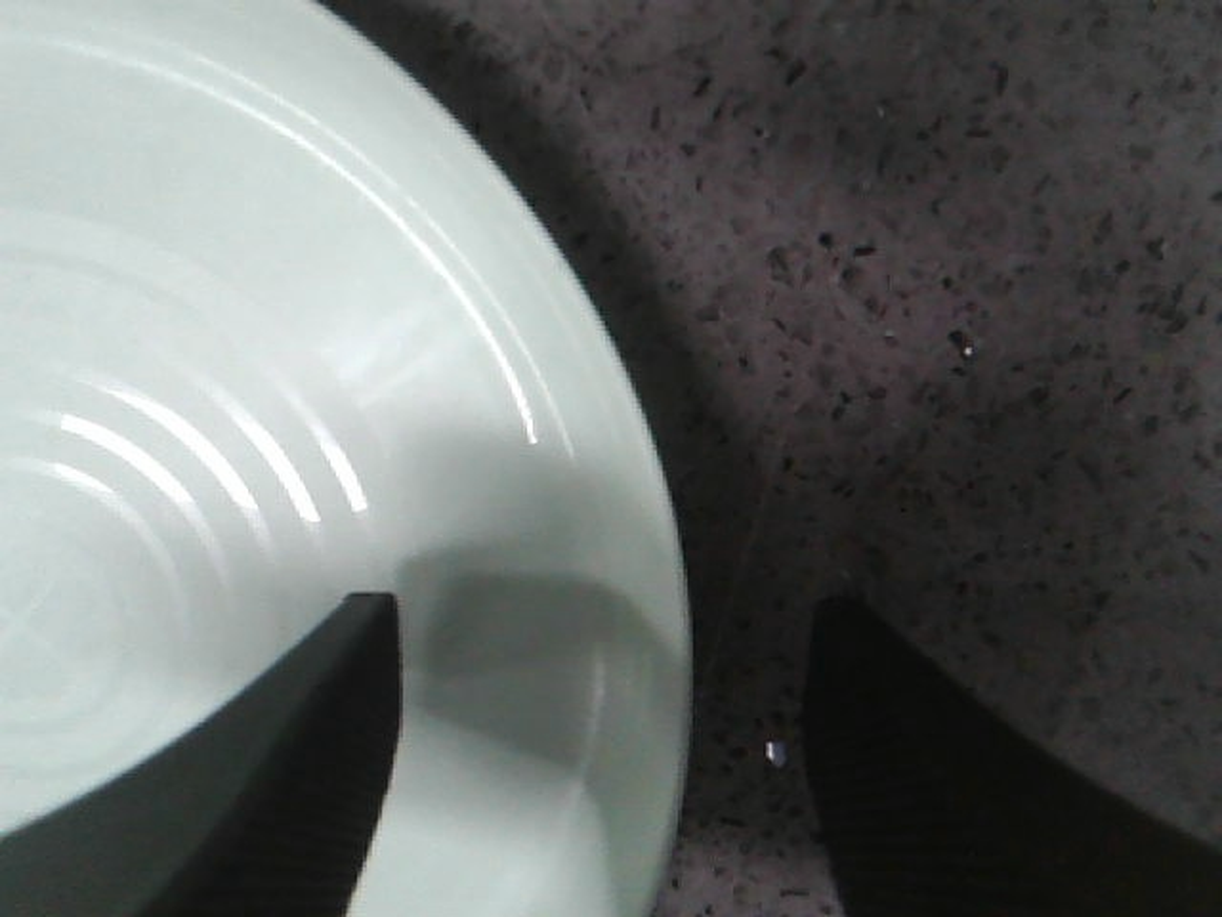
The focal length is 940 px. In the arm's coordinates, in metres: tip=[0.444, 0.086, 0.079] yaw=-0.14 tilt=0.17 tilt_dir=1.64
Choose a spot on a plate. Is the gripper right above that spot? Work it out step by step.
Plate: pixel (312, 371)
Going straight down, the gripper lands at: (610, 624)
Error right in the picture ≈ -0.041 m
Error up in the picture ≈ 0.035 m
Picture right, in the arm's axes = (cos(yaw), sin(yaw)) = (cos(-0.14), sin(-0.14)) = (0.990, -0.140)
Picture up, in the arm's axes = (-sin(yaw), cos(yaw)) = (0.140, 0.990)
Move = error right × picture right + error up × picture up = -0.041 × (0.990, -0.140) + 0.035 × (0.140, 0.990) = (-0.036, 0.040) m
Goal = tip + move = (0.444, 0.086) + (-0.036, 0.040) = (0.408, 0.126) m
Distance to move = √((-0.036)² + 0.040²) = 0.054 m
Lined up (within 0.02 m)? 0.054 ≥ 0.02, so no
